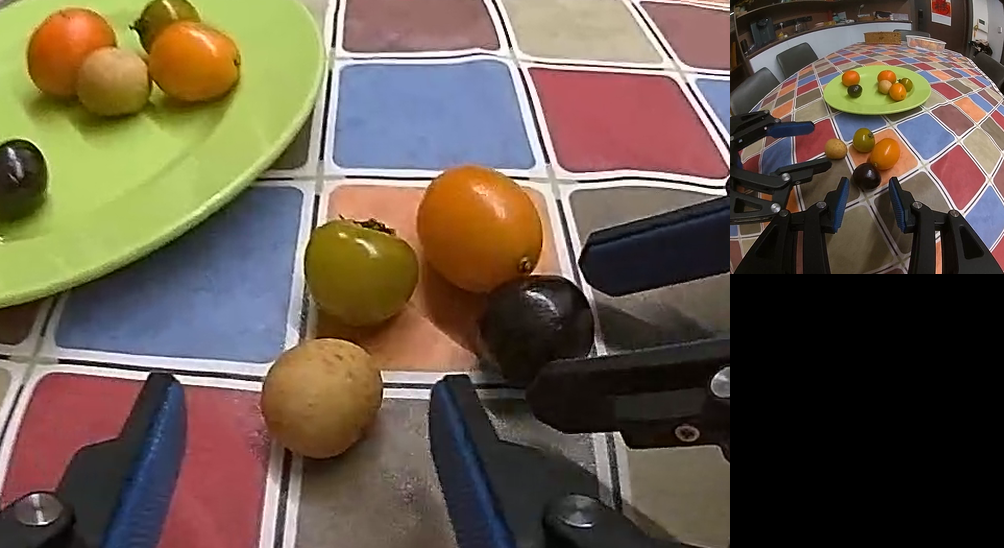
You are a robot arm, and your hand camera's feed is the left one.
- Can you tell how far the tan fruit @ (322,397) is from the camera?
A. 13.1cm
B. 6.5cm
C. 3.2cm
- A
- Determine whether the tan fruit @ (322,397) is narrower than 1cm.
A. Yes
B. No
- B
